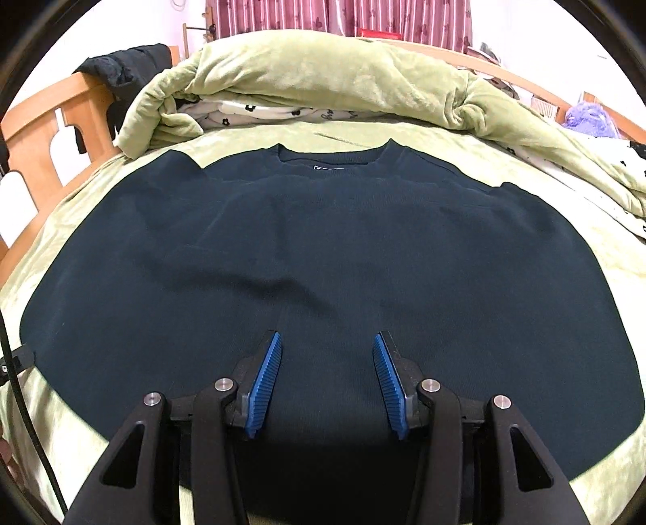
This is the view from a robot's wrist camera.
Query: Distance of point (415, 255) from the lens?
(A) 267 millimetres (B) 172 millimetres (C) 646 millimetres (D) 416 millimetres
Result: (B)
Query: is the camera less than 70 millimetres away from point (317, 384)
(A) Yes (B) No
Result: (B)
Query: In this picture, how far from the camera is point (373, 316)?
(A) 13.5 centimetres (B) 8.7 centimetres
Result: (A)
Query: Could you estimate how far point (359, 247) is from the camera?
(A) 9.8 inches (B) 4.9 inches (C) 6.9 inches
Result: (C)
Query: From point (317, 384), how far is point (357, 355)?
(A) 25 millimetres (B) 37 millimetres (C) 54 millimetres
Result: (A)
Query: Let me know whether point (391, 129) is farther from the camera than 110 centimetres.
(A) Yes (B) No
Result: (B)
